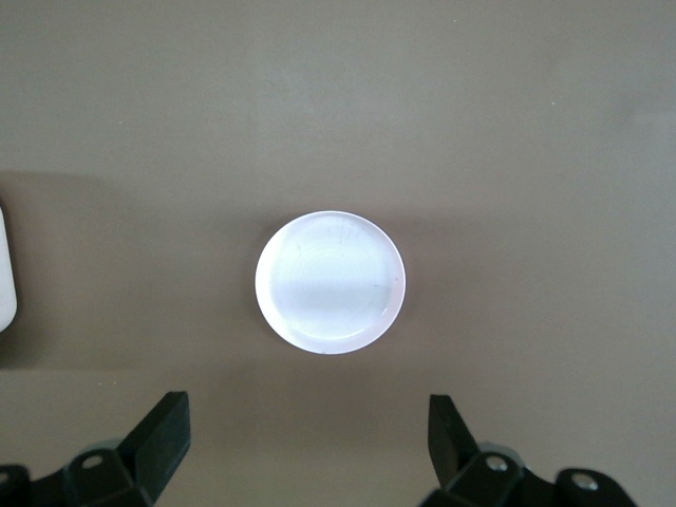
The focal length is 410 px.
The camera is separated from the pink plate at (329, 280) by 52 cm.
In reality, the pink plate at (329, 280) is 19 cm wide.
